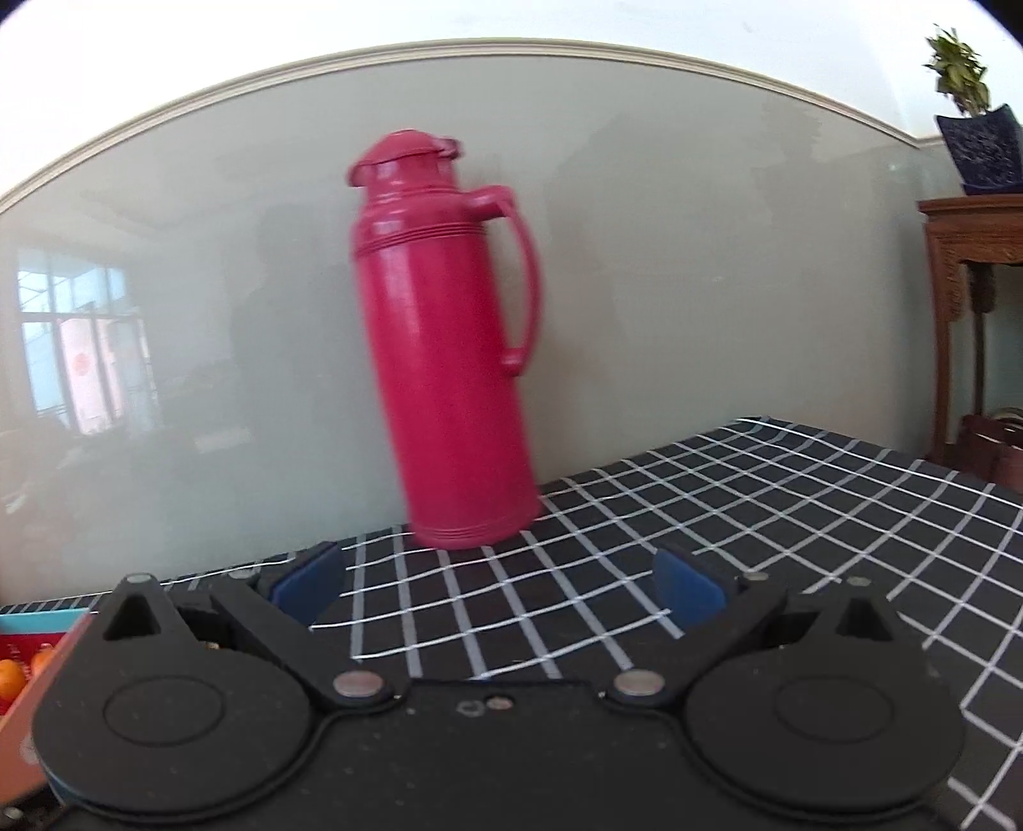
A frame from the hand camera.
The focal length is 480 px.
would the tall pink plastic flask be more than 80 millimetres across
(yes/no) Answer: Yes.
